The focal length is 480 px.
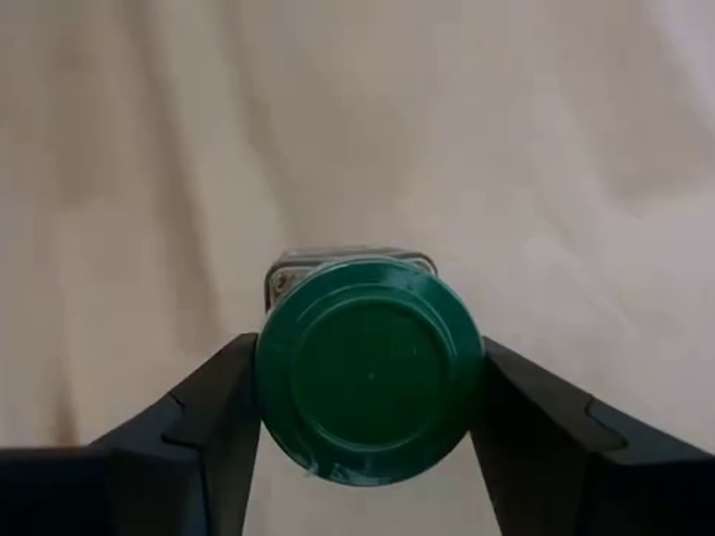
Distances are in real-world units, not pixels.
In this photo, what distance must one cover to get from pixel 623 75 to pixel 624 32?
2.2 cm

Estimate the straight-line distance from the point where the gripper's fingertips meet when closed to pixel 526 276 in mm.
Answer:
130

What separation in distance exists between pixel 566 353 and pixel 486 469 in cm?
13.3

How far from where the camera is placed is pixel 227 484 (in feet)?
0.218

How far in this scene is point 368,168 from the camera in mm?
239

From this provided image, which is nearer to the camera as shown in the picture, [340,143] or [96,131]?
[340,143]

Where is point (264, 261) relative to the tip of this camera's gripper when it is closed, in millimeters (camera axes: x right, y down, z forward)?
(-49, -22, 129)

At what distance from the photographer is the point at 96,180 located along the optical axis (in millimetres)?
265

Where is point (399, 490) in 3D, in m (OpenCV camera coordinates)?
(0.018, 0.096, 0.209)

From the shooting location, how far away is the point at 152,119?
0.266 metres

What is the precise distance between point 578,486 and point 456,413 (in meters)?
0.029

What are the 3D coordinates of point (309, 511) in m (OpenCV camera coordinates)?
(-0.022, 0.109, 0.213)

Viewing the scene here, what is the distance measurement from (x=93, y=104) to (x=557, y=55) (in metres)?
0.254

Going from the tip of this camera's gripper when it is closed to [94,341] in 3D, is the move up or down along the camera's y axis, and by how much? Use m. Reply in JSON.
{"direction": "down", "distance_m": 0.020}

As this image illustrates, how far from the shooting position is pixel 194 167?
25.6cm

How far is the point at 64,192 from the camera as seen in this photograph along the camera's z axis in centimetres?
26.7

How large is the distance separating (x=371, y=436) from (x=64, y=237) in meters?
0.246

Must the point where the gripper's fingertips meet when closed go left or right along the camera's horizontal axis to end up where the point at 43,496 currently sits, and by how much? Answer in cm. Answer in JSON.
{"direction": "left", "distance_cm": 2.6}

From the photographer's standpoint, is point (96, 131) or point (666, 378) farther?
point (96, 131)

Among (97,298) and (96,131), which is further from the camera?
(96,131)

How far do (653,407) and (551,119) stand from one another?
0.130m

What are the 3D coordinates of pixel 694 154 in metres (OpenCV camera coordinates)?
(0.143, -0.048, 0.215)

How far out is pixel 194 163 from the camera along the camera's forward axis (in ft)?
0.841

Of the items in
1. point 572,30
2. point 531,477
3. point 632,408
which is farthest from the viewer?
point 572,30

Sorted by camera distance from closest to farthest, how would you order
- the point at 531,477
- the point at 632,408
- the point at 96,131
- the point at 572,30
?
the point at 531,477 < the point at 632,408 < the point at 572,30 < the point at 96,131

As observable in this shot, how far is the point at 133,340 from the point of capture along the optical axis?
0.243m

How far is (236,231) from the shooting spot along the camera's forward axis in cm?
24.5
